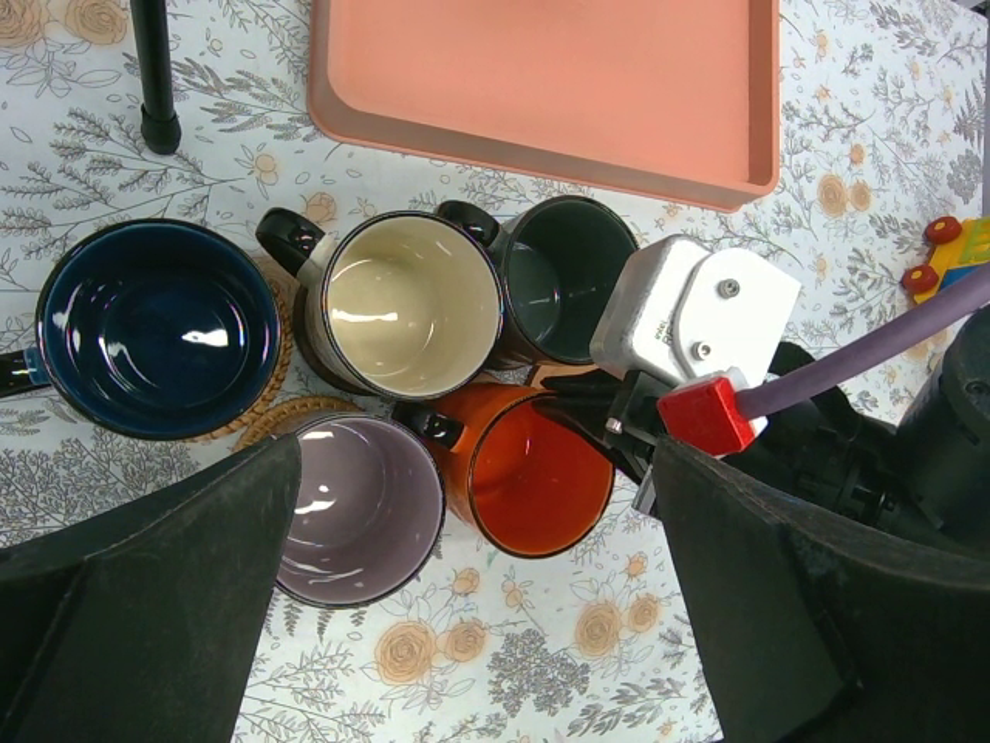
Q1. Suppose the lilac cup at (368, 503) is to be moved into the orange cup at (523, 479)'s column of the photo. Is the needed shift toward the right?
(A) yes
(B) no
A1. (A)

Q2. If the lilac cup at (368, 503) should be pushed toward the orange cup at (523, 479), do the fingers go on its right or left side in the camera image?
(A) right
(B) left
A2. (B)

